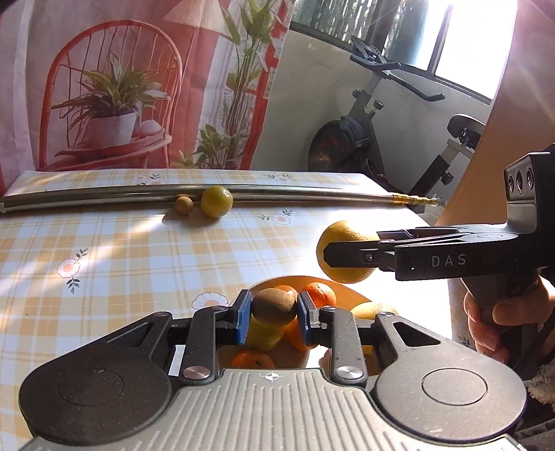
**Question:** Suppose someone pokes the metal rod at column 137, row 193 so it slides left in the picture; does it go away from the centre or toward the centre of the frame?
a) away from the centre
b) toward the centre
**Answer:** a) away from the centre

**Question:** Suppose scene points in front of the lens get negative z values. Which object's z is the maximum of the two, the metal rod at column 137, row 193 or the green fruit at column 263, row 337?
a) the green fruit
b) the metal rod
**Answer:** a) the green fruit

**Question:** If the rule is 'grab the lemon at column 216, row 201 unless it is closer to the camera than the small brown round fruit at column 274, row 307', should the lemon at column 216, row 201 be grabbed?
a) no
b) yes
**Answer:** b) yes

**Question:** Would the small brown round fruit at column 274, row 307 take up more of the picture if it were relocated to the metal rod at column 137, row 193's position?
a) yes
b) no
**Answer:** b) no

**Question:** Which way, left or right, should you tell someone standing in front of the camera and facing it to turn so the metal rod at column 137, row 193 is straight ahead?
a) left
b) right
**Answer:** b) right

